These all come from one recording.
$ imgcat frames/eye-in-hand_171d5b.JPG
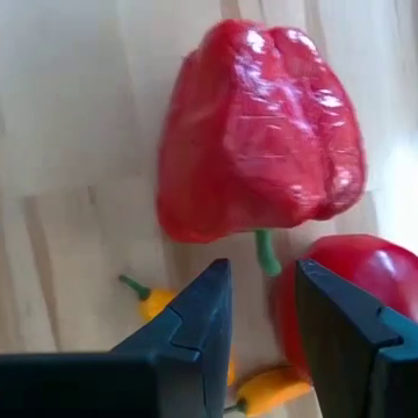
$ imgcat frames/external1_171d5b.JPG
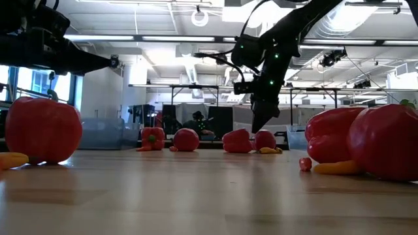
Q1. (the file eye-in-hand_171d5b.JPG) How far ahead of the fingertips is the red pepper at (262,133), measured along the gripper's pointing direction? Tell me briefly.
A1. About 0.4 inches, forward only.

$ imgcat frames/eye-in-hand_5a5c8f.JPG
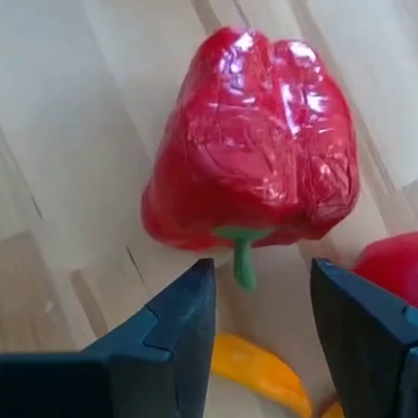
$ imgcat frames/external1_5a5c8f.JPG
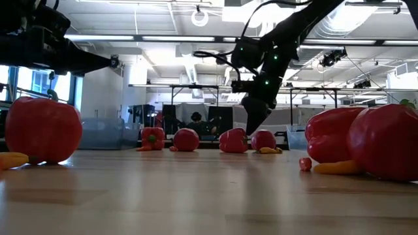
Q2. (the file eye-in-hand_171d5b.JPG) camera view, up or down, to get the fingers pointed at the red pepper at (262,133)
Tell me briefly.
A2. In the picture, up.

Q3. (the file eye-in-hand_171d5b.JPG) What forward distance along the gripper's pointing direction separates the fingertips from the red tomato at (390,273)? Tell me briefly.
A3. 1.0 inches in the pointing direction.

